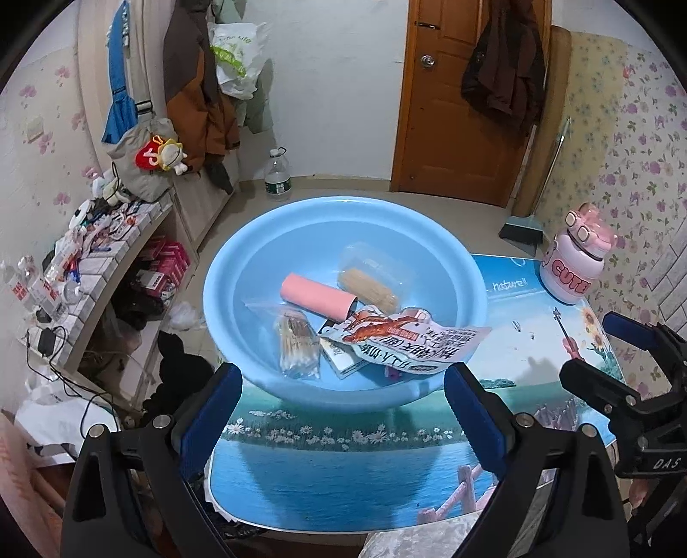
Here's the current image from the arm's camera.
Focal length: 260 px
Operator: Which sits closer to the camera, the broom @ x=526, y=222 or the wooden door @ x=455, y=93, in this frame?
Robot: The wooden door.
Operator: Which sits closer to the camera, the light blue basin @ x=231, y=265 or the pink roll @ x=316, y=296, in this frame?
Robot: The light blue basin.
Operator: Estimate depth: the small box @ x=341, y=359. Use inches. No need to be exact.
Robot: 10 in.
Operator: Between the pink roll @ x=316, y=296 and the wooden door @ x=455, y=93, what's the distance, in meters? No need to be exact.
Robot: 1.52 m.
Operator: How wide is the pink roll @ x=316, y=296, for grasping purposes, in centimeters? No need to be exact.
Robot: 3 cm.
